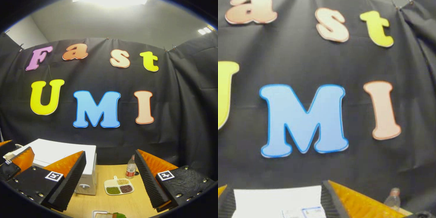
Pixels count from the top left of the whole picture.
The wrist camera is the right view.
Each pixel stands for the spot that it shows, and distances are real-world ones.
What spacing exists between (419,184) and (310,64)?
0.881m

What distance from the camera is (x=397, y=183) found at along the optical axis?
0.801m

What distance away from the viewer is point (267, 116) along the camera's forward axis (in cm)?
66.6

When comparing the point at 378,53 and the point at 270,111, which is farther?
the point at 378,53

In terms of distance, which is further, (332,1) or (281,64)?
(332,1)

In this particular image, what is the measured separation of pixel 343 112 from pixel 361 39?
49.5 cm

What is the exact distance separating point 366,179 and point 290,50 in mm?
717

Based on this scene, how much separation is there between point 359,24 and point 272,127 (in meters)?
0.838

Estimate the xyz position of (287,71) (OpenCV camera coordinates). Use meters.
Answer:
(-0.161, -0.174, 0.742)

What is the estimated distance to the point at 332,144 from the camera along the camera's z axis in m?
0.733

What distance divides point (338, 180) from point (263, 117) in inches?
16.34

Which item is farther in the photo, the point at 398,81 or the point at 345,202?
the point at 398,81

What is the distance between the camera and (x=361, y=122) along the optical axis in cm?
80.9

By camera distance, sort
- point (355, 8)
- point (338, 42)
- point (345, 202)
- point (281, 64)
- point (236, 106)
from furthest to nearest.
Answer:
1. point (355, 8)
2. point (338, 42)
3. point (281, 64)
4. point (236, 106)
5. point (345, 202)

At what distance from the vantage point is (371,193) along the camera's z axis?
2.460 ft

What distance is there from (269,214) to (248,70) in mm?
593

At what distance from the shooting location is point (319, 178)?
0.688m

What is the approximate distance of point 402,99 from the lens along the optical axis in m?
0.937

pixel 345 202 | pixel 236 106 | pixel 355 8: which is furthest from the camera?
pixel 355 8

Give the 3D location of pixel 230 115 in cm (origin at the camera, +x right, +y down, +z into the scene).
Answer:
(-34.4, 2.8, 61.0)

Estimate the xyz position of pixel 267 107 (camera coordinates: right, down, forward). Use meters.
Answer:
(-0.221, -0.006, 0.674)

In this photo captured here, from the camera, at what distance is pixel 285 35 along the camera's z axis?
2.588ft

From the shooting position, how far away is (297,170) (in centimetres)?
66.3
